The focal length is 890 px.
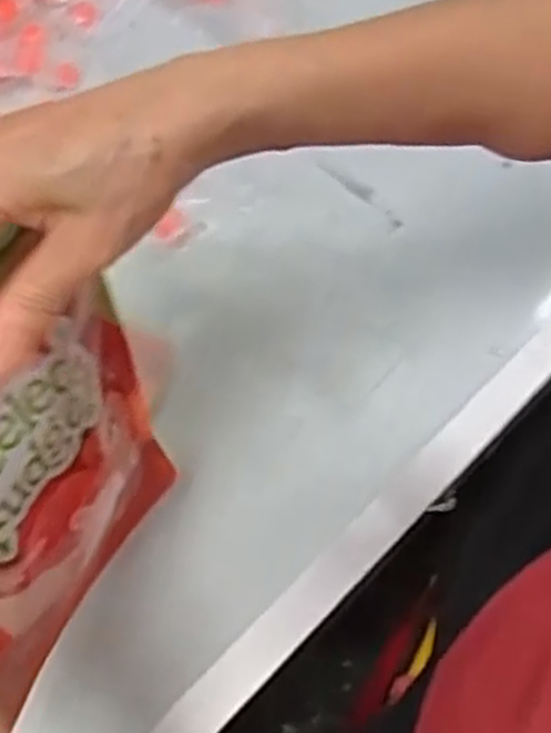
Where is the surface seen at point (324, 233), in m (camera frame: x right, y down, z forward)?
(0.034, -0.094, 0.612)

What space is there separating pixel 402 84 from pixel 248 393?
0.265 m

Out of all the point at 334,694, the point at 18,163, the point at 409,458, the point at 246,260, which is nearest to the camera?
the point at 18,163

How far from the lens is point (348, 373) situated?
0.559 metres

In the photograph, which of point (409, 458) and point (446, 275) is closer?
point (409, 458)

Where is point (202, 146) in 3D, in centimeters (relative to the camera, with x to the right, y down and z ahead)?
(-2.5, -7.5, 29.3)

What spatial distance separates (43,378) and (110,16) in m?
0.471

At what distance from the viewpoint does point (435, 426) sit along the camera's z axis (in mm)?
540

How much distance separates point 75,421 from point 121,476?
0.200ft

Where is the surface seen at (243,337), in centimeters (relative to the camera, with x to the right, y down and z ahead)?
(-2.1, -2.0, 57.0)

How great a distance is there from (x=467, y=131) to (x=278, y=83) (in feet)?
0.306

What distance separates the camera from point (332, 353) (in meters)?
0.569

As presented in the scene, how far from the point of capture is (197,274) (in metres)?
0.587

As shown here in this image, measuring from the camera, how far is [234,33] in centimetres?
71.1

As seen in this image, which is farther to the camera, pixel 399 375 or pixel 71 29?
pixel 71 29

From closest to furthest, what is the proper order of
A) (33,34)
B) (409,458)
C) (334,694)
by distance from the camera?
(409,458) → (33,34) → (334,694)

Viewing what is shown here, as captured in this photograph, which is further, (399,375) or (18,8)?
(18,8)

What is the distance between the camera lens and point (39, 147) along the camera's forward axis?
0.282m

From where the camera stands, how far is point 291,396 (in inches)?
21.67

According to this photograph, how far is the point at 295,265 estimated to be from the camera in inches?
23.71

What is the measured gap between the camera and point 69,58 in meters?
0.682

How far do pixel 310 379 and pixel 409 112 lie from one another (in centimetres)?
24.8

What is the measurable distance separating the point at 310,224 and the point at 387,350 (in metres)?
0.108
